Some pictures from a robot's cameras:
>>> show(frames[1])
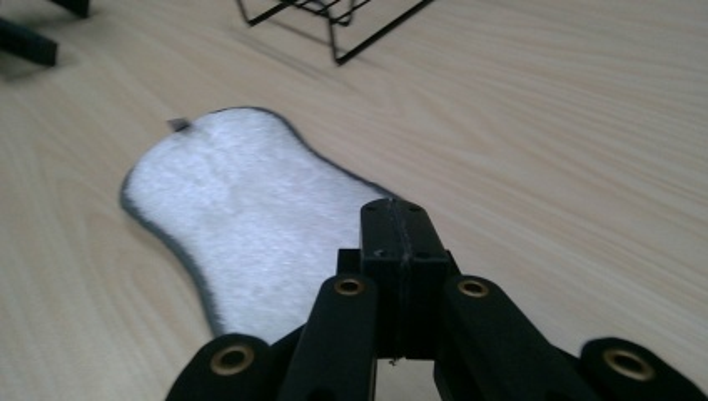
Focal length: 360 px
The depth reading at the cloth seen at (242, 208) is 0.189 meters.
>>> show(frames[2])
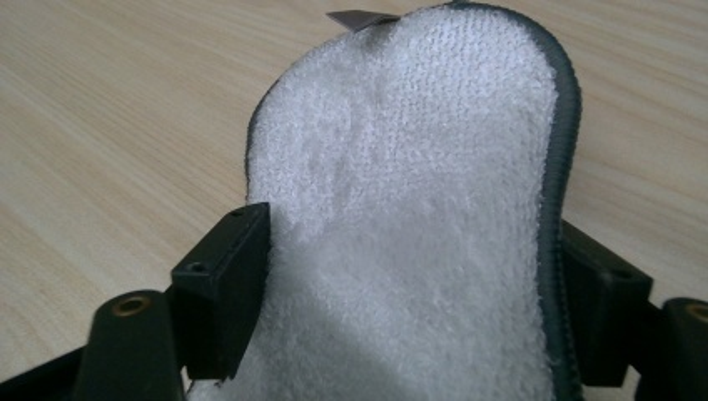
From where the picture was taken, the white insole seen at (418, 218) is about 0.085 meters away.
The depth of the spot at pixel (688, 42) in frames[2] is 0.129 meters.
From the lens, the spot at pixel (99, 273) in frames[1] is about 0.178 meters away.
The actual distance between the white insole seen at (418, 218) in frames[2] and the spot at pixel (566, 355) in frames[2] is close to 0.039 meters.
